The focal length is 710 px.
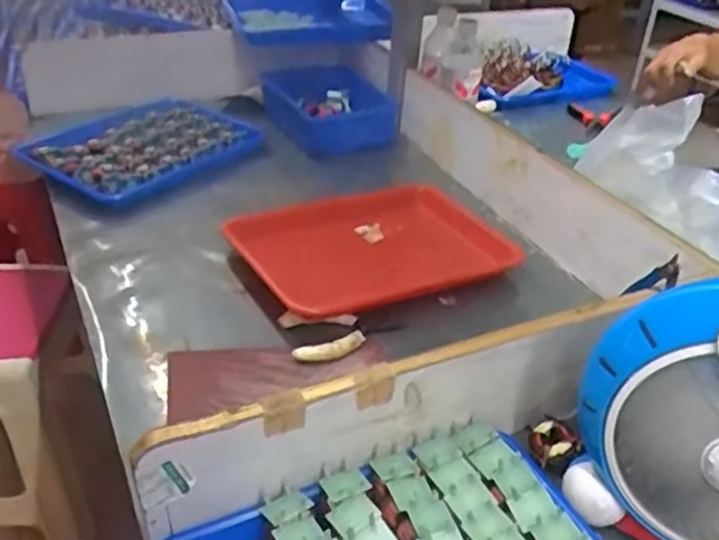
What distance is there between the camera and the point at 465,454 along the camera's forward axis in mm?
614

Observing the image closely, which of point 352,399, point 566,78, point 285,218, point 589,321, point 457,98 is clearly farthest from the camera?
point 566,78

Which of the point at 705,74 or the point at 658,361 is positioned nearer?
the point at 658,361

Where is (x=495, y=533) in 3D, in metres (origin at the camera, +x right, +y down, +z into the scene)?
(0.106, 0.205, 0.547)

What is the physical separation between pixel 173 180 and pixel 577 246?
1.946 ft

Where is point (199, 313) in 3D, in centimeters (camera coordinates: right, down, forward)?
(-19.3, 5.3, 86.5)

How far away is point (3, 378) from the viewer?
1.186 metres

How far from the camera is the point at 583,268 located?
943 millimetres

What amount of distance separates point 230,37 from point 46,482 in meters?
0.961

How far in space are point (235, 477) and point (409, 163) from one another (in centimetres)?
92.5

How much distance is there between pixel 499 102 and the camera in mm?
1493

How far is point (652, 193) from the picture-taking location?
85.9 centimetres

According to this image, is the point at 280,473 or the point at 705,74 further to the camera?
the point at 705,74

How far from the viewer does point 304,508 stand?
559 mm

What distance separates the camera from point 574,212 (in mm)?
957

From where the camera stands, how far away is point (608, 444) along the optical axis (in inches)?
21.80

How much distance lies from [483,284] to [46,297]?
980mm

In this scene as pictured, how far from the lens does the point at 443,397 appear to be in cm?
62.3

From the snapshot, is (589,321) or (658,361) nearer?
(658,361)

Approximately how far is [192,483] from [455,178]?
83.6cm

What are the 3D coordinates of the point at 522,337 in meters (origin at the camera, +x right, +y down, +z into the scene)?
(0.147, 0.060, 0.632)

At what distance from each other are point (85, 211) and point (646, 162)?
75.8 centimetres

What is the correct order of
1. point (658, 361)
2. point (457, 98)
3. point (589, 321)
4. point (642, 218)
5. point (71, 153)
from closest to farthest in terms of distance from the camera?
point (658, 361) < point (589, 321) < point (642, 218) < point (71, 153) < point (457, 98)
